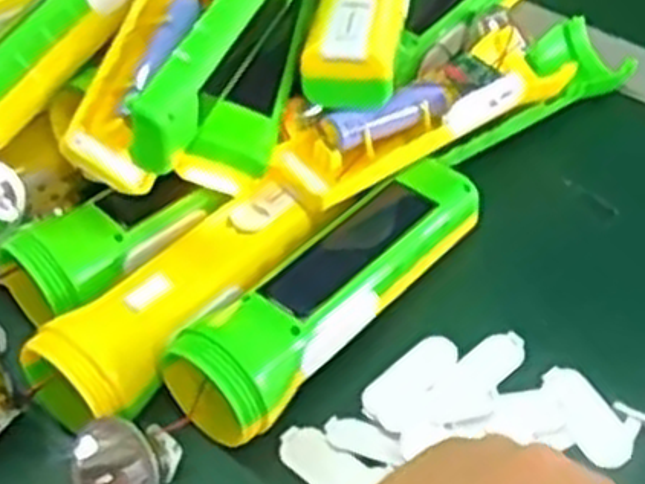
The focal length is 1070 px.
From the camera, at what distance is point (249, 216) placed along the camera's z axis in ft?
1.65

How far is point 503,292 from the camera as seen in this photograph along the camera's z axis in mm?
492

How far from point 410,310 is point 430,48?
6.42 inches

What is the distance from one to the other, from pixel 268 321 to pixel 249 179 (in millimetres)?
85

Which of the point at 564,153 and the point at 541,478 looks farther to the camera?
the point at 564,153

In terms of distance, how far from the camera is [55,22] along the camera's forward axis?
0.49m

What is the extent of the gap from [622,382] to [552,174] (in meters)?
0.14

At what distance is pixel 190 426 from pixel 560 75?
0.26 metres

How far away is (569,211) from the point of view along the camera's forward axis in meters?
0.53

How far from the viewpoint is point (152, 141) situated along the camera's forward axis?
44.3 centimetres

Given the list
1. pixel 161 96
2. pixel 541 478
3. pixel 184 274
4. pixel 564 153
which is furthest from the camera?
pixel 564 153

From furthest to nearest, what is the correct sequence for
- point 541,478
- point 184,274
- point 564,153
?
point 564,153
point 184,274
point 541,478

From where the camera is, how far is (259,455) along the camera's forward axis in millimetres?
451

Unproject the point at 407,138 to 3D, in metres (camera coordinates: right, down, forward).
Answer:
(0.041, -0.050, 0.509)

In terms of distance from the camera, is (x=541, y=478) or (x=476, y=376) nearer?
(x=541, y=478)

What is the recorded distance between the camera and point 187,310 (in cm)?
46.4

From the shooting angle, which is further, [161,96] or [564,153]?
[564,153]

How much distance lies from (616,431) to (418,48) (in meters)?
0.24

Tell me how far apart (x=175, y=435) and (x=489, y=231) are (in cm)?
17.9

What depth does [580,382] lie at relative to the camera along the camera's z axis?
17.65 inches

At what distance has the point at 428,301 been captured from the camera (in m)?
0.49

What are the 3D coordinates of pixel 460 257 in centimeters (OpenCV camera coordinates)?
(6.7, 0.7, 51.1)

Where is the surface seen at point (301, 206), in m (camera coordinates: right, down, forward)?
(-0.009, -0.016, 0.495)
